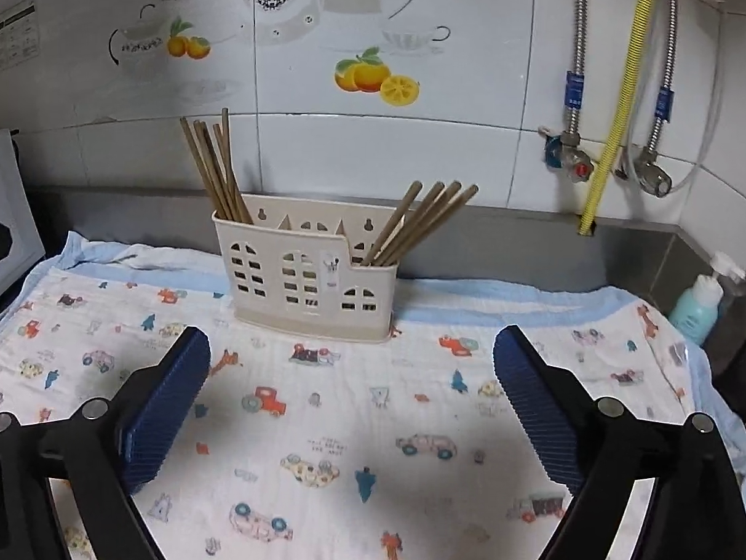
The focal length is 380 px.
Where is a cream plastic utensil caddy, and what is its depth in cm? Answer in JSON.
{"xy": [293, 274], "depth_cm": 38.3}
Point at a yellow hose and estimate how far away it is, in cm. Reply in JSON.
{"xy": [597, 190], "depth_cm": 42.8}
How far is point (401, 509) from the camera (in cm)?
24.4
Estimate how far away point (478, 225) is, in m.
0.467
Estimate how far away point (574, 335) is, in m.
0.409
